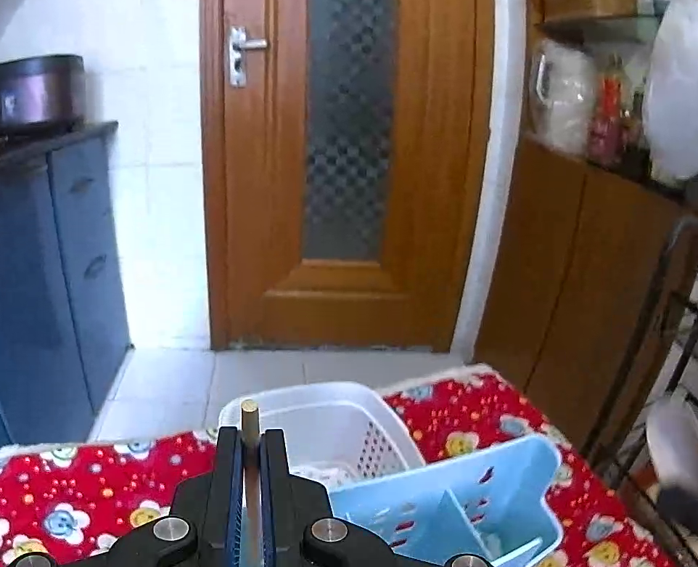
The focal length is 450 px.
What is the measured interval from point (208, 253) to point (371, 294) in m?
0.549

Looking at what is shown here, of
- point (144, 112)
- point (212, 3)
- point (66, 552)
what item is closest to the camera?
point (66, 552)

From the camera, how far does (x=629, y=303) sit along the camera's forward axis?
31.60 inches

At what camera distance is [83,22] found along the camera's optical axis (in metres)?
0.978

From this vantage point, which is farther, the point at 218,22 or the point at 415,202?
the point at 415,202

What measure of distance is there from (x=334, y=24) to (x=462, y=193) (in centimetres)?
64.5

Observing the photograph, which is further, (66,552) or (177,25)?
(177,25)

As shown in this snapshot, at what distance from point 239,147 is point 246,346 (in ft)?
2.222

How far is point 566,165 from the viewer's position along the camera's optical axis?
100.1 cm

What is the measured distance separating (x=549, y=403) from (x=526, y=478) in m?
0.909

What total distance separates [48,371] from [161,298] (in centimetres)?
60.8

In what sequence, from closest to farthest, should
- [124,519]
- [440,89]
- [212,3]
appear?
[124,519], [212,3], [440,89]

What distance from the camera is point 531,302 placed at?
3.809 ft

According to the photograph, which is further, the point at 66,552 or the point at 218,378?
the point at 218,378

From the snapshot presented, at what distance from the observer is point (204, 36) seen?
107.8 cm

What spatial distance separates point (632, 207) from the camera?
0.787 meters

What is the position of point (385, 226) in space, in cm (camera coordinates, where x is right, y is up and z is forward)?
(11.9, 17.9, 141.8)

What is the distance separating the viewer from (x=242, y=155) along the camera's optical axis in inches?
49.07

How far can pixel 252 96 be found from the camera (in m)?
1.182

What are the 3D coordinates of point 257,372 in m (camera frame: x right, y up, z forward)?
(-0.293, -0.287, 1.416)

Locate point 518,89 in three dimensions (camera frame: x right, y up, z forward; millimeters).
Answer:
(546, 596, 1232)

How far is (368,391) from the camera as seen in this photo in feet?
1.172

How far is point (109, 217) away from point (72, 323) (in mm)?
402
